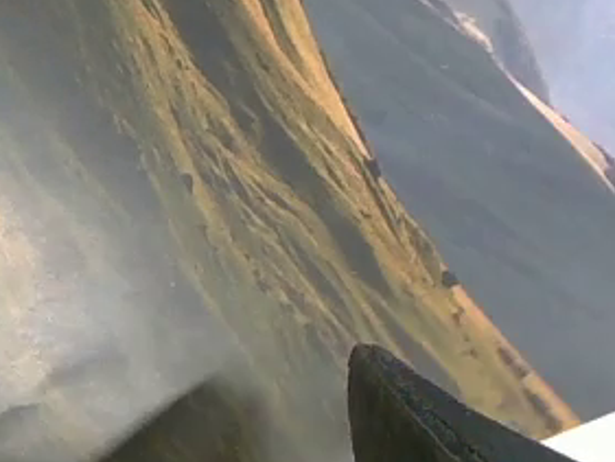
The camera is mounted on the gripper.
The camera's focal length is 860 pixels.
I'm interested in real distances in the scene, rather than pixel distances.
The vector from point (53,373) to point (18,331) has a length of 0.01 metres.
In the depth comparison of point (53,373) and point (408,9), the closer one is point (53,373).
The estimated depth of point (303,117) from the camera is 0.21 metres.
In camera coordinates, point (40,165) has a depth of 0.16 metres.
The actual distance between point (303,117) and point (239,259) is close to 0.04 metres.
